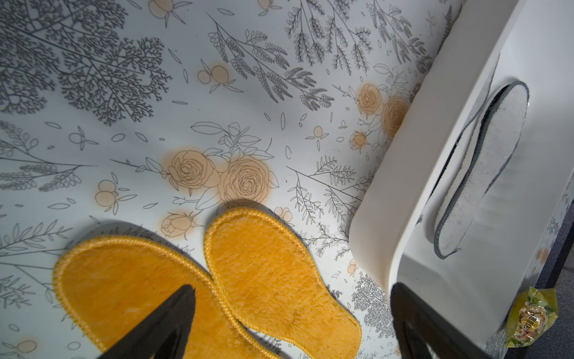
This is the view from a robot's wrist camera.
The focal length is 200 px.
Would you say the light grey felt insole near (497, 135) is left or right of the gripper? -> right
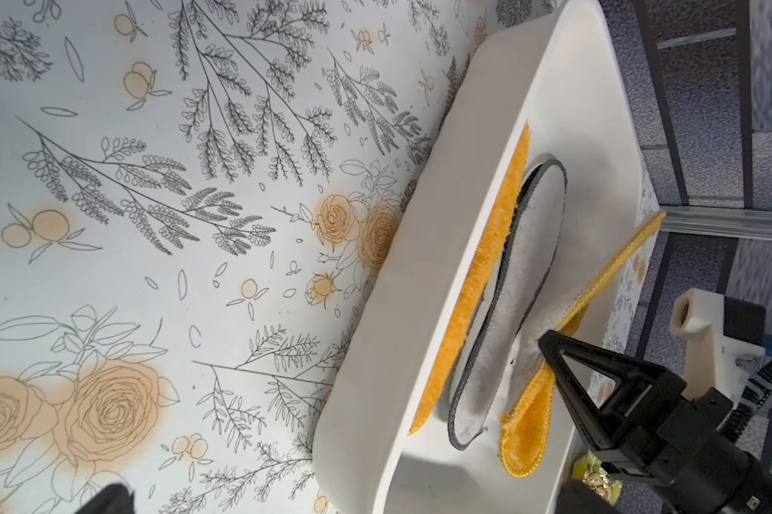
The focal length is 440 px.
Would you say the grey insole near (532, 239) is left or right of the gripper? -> right
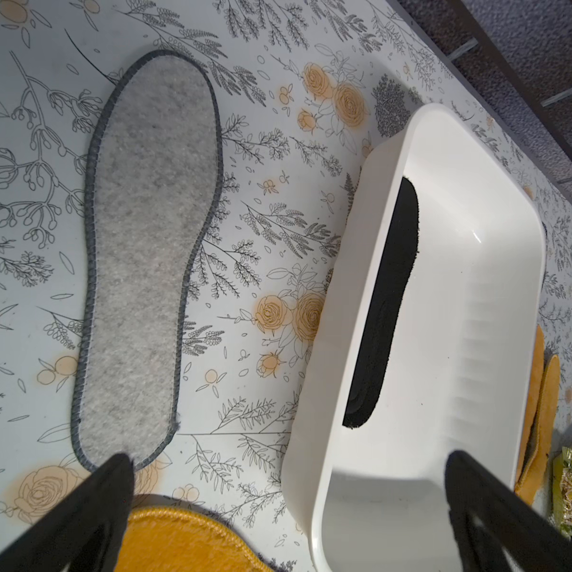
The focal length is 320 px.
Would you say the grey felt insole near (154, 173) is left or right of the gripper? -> left
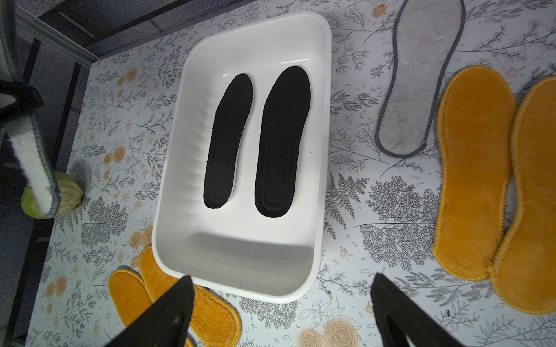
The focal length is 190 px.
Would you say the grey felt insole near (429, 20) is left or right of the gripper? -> right
